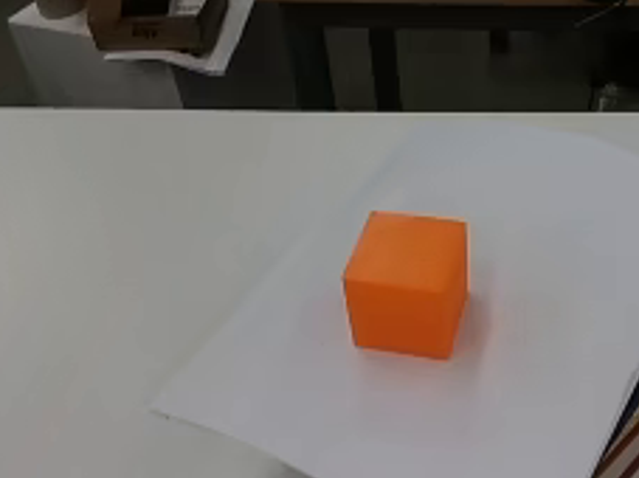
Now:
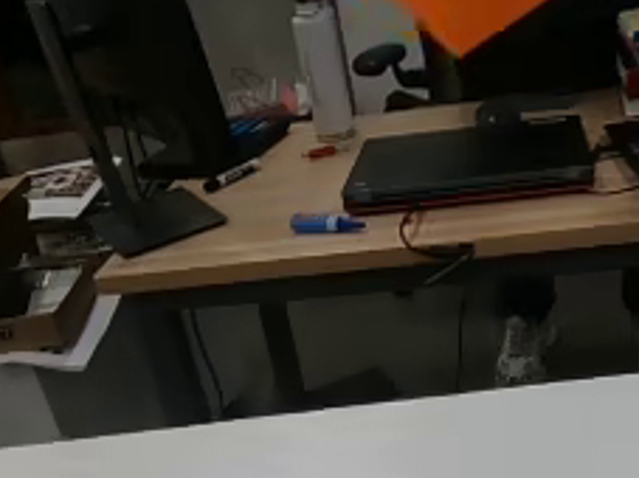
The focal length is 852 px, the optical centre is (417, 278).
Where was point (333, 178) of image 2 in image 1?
out of view
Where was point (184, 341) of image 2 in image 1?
[325, 58]
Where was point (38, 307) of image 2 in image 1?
[178, 9]
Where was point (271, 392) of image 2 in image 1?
hidden
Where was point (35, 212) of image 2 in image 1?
out of view
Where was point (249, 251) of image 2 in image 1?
out of view
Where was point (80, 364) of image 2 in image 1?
[219, 69]
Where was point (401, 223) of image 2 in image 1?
out of view
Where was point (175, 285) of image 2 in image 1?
out of view
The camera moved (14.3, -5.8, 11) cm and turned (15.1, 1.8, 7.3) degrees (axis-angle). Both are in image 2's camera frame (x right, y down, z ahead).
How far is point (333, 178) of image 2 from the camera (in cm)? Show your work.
In image 1: out of view, so can't triangulate
Depth by eye ≈ 139.6 cm
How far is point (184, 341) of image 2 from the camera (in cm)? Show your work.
In image 1: (325, 58)
Lens distortion: small
Corrected for the turn = (325, 58) rotated by (-15.1, -1.8, -7.3) degrees = (288, 301)
Disparity in x = 288 - 184 = 104 px
Pixels from centre = 288 - 417 = -129 px
Depth = (focal length × move right - pixels from centre × move ahead) / disparity = (852 × 14.3 - (-129) × 11) / 104 = (12183.6 - (-1419)) / 104 = 13602.6 / 104 = 130.8 cm
